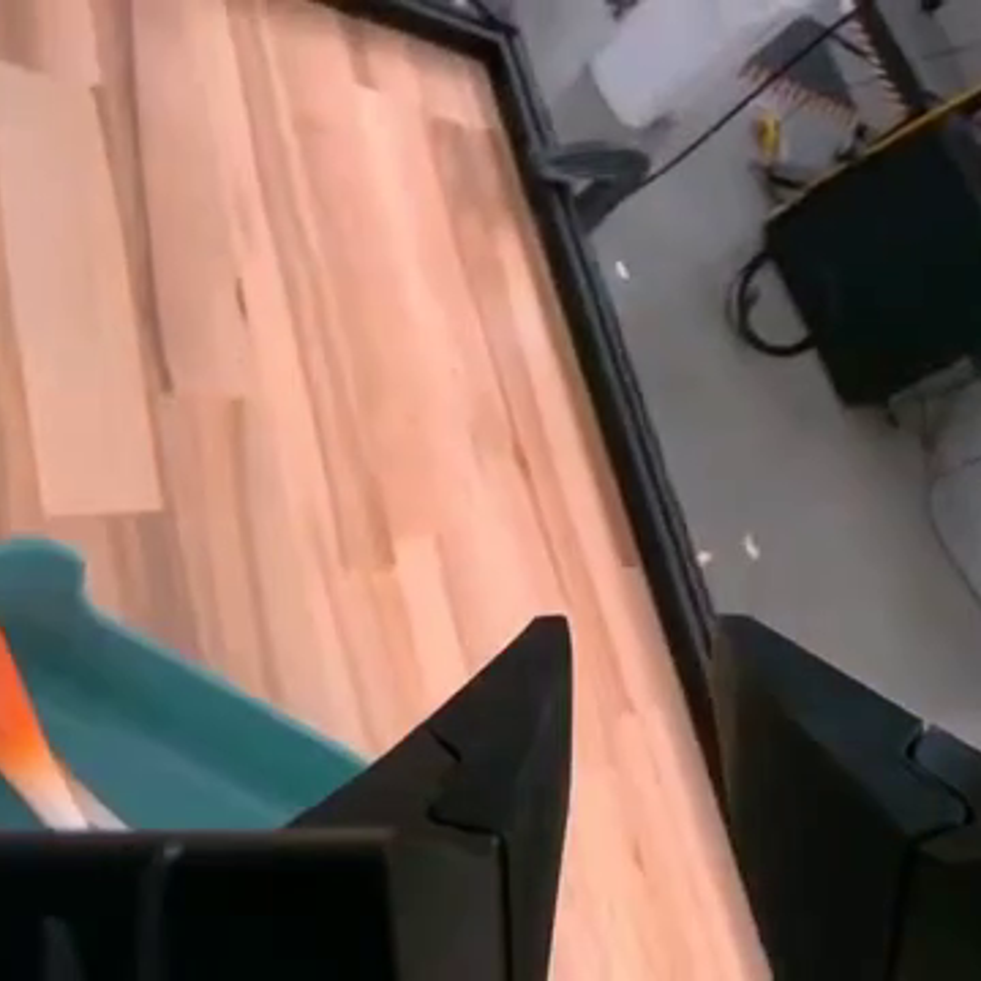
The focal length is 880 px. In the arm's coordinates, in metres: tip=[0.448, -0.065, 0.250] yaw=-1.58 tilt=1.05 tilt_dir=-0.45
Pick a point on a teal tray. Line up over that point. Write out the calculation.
Teal tray: at (61, 579)
Going straight down, the gripper lands at: (134, 879)
Error right in the image ≈ -0.053 m
Error up in the image ≈ 0.068 m
Image right, in the arm's axes = (cos(yaw), sin(yaw)) = (cos(-1.58), sin(-1.58)) = (-0.009, -1.000)
Image up, in the arm's axes = (-sin(yaw), cos(yaw)) = (1.000, -0.009)
Move = error right · image right + error up · image up = -0.053 · (-0.009, -1.000) + 0.068 · (1.000, -0.009) = (0.068, 0.052) m
Target = tip + move = (0.448, -0.065) + (0.068, 0.052) = (0.516, -0.013) m
Length of the move = √(0.068² + 0.052²) = 0.086 m
Lined up already (within 0.02 m)? 0.086 ≥ 0.02, so no
